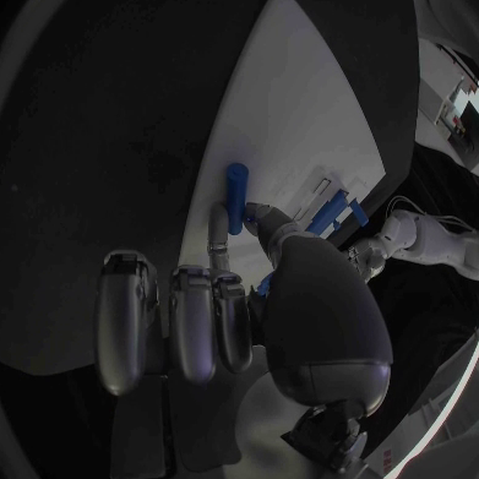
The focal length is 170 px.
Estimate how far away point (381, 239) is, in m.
0.369
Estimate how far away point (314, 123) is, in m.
0.106
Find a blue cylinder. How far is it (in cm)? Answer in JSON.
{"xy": [237, 173], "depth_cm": 10.1}
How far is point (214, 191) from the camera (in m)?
0.114
